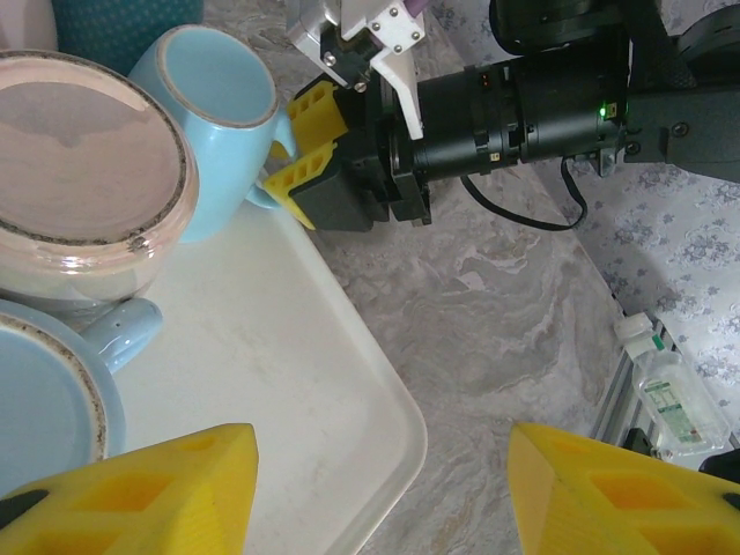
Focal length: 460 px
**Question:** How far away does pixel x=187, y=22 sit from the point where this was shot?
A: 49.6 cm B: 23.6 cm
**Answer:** B

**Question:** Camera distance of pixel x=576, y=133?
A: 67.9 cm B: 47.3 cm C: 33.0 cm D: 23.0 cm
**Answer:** D

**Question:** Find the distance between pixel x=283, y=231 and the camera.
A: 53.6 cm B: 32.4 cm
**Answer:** B

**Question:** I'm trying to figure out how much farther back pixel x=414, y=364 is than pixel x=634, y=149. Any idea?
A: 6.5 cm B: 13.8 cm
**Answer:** B

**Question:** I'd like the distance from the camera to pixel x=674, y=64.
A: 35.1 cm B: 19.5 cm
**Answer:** B

